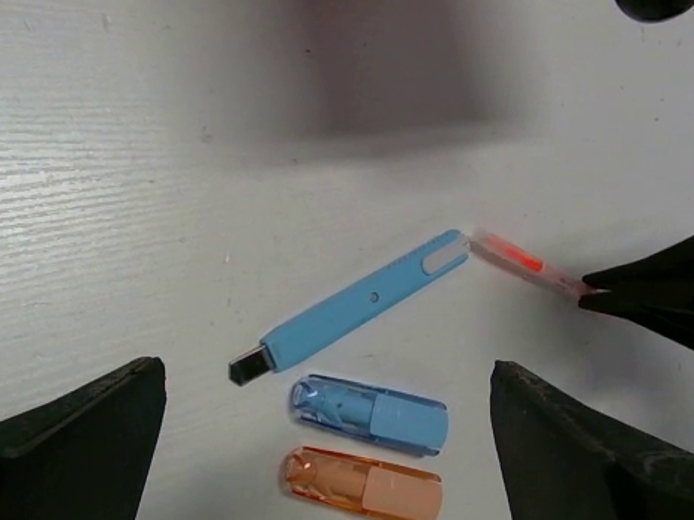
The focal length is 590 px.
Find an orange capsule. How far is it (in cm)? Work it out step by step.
Location: (402, 495)
Endpoints: (356, 512), (369, 459)
Size in pixels = √((369 − 356)² + (512 − 459)²) = 55 px
Actual size ≈ 2.3 cm
Distance = focal length × actual size ÷ size in pixels = 590 × 2.3 ÷ 55 = 24.7 cm
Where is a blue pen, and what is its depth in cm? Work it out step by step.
Location: (364, 300)
Endpoints: (340, 292), (358, 325)
Size in pixels = √((358 − 340)² + (325 − 292)²) = 38 px
Actual size ≈ 1.7 cm
Distance = focal length × actual size ÷ size in pixels = 590 × 1.7 ÷ 38 = 26.4 cm
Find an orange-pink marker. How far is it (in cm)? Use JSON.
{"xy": [487, 245], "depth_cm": 33.4}
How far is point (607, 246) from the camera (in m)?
0.406
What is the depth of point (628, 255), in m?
0.422
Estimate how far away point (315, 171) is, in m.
0.269
